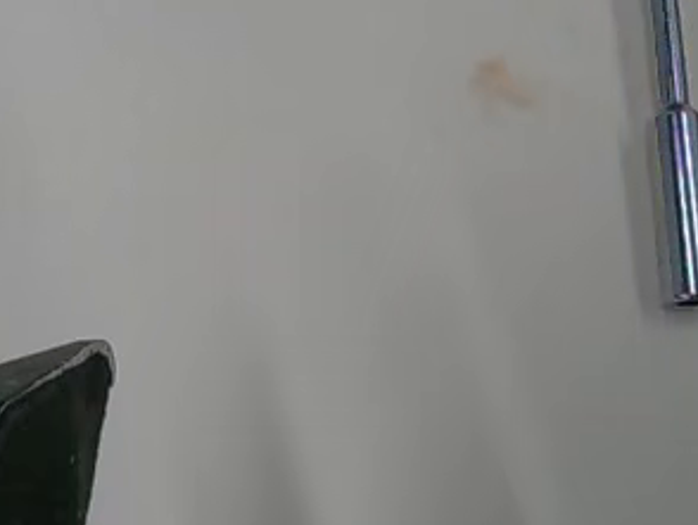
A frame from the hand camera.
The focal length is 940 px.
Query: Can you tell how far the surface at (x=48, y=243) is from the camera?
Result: 18.1 cm from the camera.
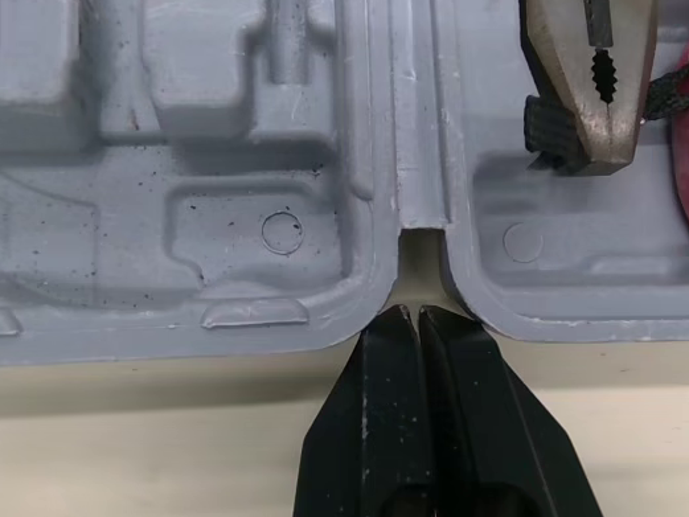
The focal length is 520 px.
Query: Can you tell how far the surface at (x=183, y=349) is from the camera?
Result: 7.6 cm from the camera.
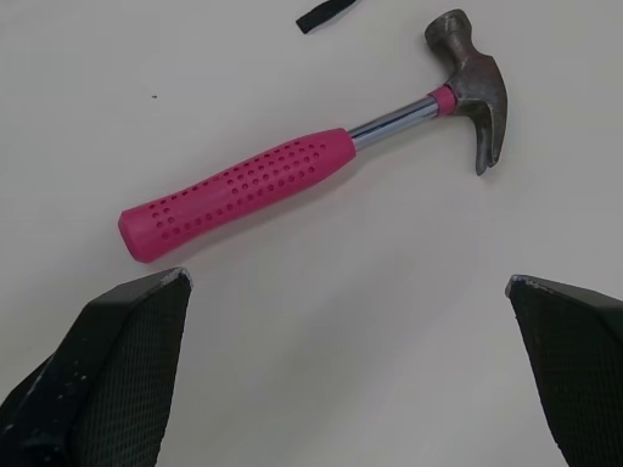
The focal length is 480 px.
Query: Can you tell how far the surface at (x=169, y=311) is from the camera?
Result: 8.8 cm from the camera.
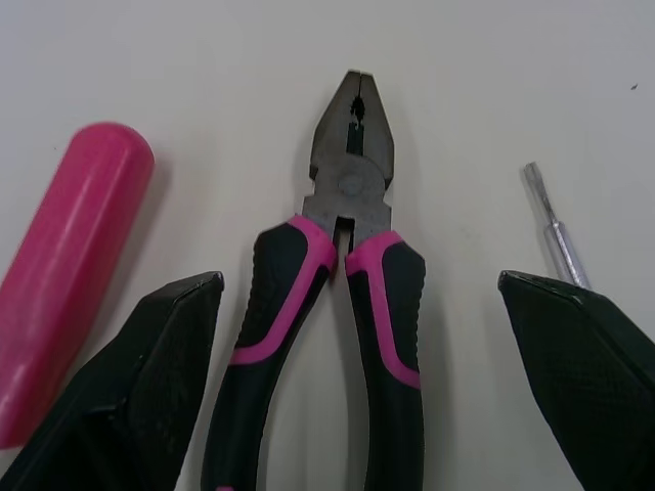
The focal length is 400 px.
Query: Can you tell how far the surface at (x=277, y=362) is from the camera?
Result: 10.1 cm from the camera.
